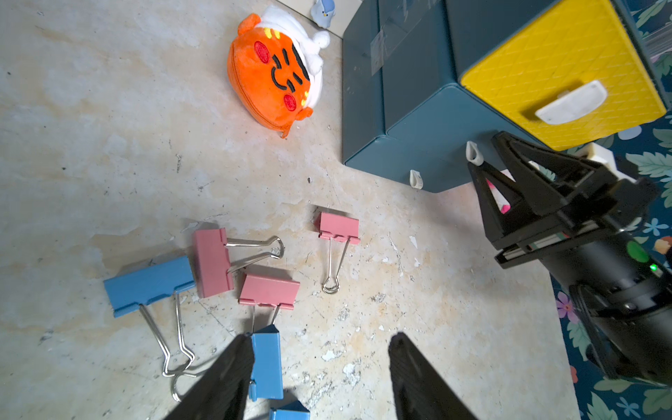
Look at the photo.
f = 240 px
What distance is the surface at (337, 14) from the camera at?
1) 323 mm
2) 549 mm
1) 323 mm
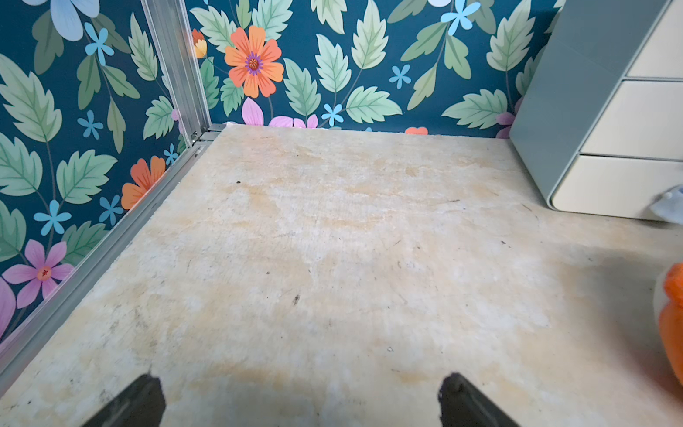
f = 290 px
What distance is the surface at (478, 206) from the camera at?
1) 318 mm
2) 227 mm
1) 318 mm
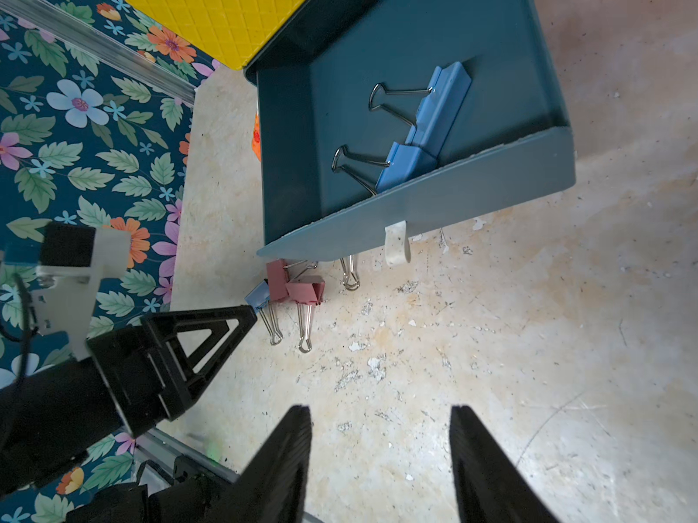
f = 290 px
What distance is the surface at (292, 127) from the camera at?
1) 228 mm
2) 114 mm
1) 228 mm
